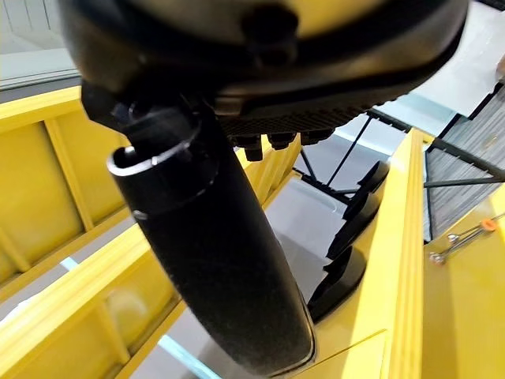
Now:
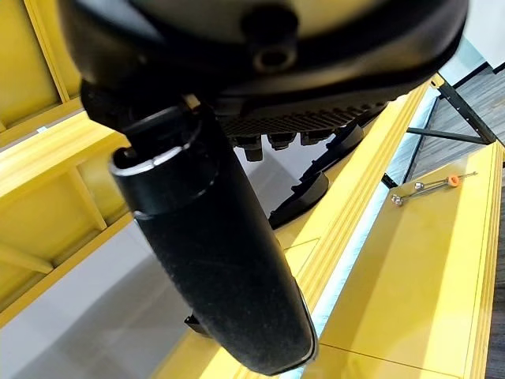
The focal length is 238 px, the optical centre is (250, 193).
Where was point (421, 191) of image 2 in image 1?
[459, 243]
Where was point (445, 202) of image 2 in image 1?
[491, 250]
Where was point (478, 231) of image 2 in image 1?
out of view
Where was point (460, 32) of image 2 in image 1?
on the gripper
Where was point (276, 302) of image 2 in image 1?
on the gripper
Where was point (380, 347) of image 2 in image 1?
out of view
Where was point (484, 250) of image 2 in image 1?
out of view
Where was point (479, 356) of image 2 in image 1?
out of view
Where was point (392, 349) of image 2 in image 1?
out of view
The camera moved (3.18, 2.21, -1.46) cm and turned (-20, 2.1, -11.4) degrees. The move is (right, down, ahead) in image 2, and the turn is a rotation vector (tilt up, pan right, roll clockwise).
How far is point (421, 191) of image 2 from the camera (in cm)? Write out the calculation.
Match in image 1: (459, 243)
Lens distortion: small
Without the rotation = (459, 243) rotated by (20, -2.1, 11.4) degrees = (432, 196)
Shift in x = 432 − 421 = 11 px
Pixels from centre = 432 − 250 = 182 px
Depth = (focal length × move right − pixels from centre × move ahead) ÷ shift = (238 × 3.18 − 182 × (-1.46)) ÷ 11 = (756.84 − (-265.72)) ÷ 11 = 1022.56 ÷ 11 = 93.0 cm
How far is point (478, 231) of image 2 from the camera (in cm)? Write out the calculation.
Match in image 1: out of view, so can't triangulate
Depth ≈ 62.1 cm
